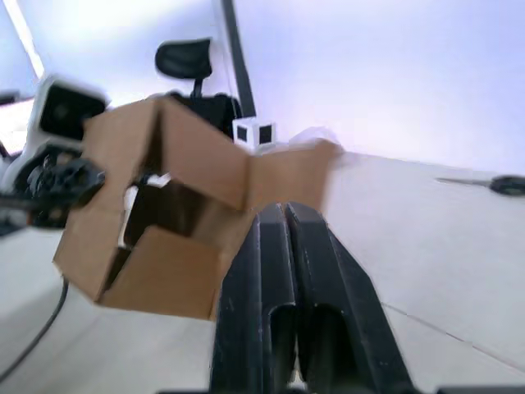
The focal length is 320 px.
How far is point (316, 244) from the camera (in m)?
0.071
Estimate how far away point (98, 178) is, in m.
0.186
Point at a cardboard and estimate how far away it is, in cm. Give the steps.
Location: (148, 127)
Edges: (163, 313), (213, 128)
Size in the image = √((213 − 163)² + (313 − 128)²) = 192 px
Actual size ≈ 10.2 cm
Depth = focal length × actual size ÷ size in the image = 320 × 10.2 ÷ 192 = 17.0 cm
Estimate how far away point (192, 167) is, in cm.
17.1
